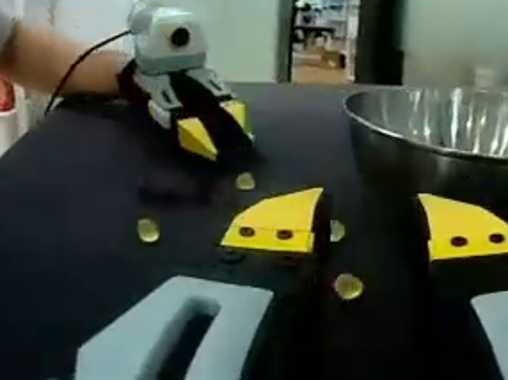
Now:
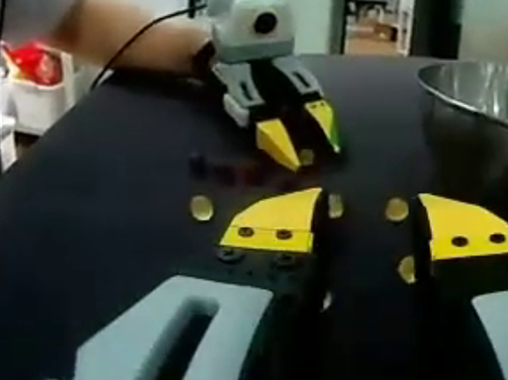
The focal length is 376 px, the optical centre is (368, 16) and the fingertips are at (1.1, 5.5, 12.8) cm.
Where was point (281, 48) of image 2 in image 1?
[195, 60]
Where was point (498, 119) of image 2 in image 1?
[424, 145]
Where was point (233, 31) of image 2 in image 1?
[152, 45]
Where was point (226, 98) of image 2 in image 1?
[150, 104]
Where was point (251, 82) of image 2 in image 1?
[170, 90]
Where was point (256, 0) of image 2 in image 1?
[171, 18]
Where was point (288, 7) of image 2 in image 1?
[200, 24]
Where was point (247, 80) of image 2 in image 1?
[167, 88]
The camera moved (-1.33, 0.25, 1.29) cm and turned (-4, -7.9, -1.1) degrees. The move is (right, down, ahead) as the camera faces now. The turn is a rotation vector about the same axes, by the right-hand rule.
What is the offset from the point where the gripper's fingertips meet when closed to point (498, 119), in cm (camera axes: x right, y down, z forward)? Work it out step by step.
In image 1: (424, 145)
Lens distortion: too large to triangulate
Estimated depth: about 16.3 cm
Right of the camera: about 6.0 cm
Down from the camera: about 4.8 cm
Offset = (right, down, depth) - fingertips = (6.0, 4.8, 16.3) - (1.1, 5.5, 12.8) = (4.9, -0.7, 3.5) cm
Between the fingers? no
